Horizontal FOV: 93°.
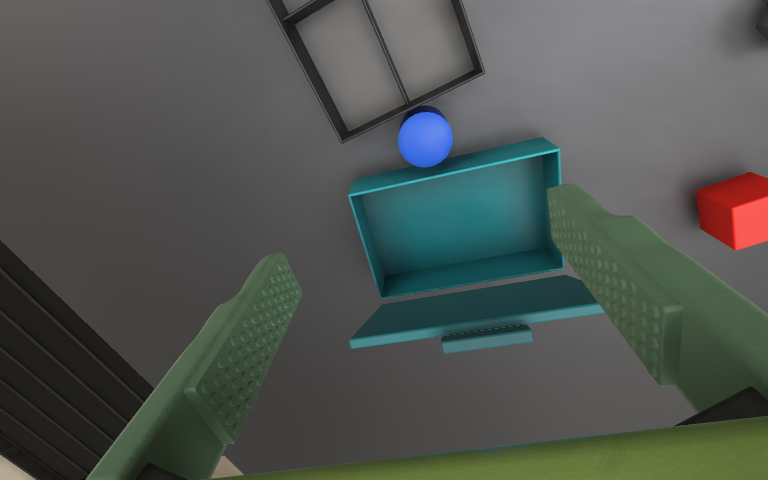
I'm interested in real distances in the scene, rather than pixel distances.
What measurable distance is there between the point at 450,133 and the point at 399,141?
0.046m

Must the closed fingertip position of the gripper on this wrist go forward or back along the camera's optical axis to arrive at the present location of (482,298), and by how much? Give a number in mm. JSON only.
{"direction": "forward", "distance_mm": 183}

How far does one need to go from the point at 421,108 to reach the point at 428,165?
2.16 inches

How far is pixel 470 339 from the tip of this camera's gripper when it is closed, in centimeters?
12.4

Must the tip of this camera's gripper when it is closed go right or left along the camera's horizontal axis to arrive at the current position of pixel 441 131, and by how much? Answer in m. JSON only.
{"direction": "right", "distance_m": 0.040}

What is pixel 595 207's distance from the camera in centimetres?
10.9

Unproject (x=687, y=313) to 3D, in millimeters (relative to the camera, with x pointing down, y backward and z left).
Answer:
(14, -68, -57)

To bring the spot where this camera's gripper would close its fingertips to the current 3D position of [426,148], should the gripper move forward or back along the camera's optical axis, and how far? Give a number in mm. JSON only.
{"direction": "forward", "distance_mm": 185}

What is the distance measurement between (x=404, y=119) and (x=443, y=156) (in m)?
0.052

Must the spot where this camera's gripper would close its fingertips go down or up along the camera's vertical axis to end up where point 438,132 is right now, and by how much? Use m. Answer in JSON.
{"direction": "up", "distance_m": 0.098}

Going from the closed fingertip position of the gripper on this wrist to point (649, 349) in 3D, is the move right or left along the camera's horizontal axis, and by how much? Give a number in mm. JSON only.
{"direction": "right", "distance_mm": 46}

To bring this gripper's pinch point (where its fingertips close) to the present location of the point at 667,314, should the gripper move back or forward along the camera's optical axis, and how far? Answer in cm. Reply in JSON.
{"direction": "back", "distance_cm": 7.6}

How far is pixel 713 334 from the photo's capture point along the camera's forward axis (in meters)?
0.062

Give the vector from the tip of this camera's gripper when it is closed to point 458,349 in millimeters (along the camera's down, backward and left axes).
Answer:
(71, -97, -38)

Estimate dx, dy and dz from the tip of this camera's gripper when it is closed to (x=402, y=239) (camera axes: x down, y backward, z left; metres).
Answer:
(-0.003, -0.282, -0.010)

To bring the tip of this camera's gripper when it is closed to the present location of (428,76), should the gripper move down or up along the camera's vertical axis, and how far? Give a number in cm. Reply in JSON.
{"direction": "up", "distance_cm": 15.7}

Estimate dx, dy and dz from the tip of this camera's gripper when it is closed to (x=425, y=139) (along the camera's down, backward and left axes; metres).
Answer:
(-0.093, -0.182, -0.026)

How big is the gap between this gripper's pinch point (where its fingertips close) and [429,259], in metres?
0.296

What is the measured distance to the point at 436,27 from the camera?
0.326 metres

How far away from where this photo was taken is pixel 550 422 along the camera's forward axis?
56.0cm
